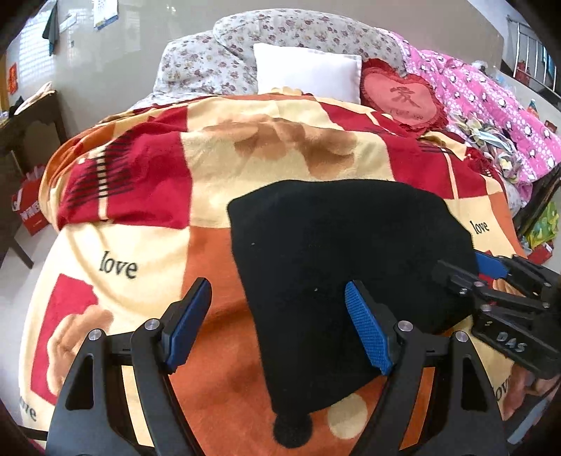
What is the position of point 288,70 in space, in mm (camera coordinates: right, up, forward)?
(35, 527, 573)

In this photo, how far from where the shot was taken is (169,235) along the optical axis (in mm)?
200

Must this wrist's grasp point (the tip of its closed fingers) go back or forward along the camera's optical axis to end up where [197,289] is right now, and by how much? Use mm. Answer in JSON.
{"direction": "back", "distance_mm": 31}

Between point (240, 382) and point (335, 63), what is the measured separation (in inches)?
34.41

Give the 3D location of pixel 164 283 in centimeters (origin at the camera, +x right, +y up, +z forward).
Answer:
(-10.0, -4.8, 16.7)

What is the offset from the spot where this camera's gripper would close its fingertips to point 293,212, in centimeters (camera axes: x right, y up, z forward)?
(1.1, 4.7, 1.5)

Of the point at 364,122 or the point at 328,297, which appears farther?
the point at 364,122

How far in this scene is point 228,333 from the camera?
145 millimetres

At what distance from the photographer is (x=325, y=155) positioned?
0.766 feet

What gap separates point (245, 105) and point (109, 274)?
1.079ft

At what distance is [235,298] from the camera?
165mm

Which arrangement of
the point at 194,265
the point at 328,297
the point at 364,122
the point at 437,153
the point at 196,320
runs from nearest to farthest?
1. the point at 196,320
2. the point at 328,297
3. the point at 194,265
4. the point at 437,153
5. the point at 364,122

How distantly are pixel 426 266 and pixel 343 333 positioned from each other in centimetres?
9.3

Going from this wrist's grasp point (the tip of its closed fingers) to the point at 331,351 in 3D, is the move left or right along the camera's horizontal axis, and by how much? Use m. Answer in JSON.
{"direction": "right", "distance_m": 0.030}

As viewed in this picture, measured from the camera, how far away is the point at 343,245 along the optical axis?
0.14 meters

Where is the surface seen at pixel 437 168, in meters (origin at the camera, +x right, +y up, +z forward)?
(0.236, 0.091, 0.247)

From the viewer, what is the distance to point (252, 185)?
0.22 metres

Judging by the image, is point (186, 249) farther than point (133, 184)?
No

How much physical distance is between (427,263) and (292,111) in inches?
12.45

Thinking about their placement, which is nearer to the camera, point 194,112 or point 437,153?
point 437,153

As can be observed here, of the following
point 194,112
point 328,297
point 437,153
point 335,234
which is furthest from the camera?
point 194,112

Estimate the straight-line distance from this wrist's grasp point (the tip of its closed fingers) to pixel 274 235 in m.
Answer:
0.03

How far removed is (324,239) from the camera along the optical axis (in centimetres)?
13.9

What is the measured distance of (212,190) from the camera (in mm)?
221

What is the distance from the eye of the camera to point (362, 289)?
0.10m

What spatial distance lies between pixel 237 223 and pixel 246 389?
12.0cm

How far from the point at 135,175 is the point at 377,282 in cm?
27.9
